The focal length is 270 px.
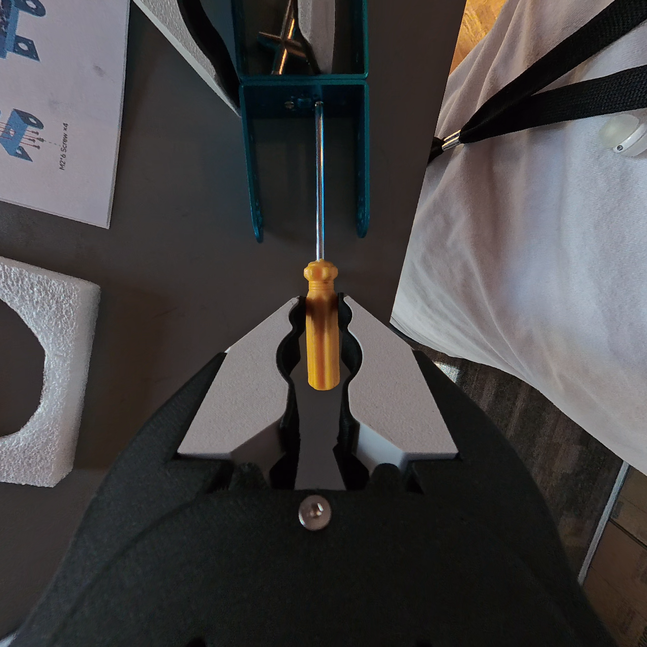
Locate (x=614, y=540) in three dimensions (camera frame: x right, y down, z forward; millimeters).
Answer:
(1783, 1325, 1662)

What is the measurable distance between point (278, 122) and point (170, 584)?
0.17 metres

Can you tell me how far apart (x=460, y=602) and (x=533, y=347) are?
7.36 inches

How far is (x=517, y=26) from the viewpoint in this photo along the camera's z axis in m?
0.16

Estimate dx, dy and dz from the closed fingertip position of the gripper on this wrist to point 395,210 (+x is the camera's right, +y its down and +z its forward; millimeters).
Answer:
(41, -50, 1)

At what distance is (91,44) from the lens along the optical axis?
0.13 metres

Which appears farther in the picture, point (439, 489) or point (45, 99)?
point (45, 99)

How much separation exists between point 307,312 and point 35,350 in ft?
0.50

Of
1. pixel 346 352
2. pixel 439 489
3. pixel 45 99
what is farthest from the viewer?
pixel 45 99

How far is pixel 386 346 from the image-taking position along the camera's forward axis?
0.10 meters

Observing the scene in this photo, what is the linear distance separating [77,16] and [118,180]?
0.224 feet

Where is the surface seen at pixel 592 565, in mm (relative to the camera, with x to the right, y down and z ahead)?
(1725, 1553, 1738)

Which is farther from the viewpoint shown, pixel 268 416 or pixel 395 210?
pixel 395 210

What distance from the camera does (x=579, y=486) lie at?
65.41 inches

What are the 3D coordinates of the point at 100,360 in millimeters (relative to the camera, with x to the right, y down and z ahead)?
(-127, 21, 155)

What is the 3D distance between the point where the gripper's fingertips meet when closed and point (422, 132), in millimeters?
104

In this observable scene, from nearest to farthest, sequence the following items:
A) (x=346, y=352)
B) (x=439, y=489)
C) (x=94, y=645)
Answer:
(x=94, y=645) < (x=439, y=489) < (x=346, y=352)

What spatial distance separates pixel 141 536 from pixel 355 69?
0.625 feet

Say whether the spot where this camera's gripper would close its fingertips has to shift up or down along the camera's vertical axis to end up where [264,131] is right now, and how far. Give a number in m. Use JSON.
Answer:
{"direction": "up", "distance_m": 0.085}

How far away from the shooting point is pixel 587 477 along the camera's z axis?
65.23 inches

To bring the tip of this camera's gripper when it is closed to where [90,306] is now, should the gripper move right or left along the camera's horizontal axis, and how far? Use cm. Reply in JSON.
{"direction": "left", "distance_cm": 12.2}

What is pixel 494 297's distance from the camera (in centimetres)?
19.5

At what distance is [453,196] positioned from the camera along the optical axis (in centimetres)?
19.9

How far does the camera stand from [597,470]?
65.21 inches

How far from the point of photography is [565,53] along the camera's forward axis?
0.13m

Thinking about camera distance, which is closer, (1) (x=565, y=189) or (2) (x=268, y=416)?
(2) (x=268, y=416)

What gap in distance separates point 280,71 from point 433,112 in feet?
0.27
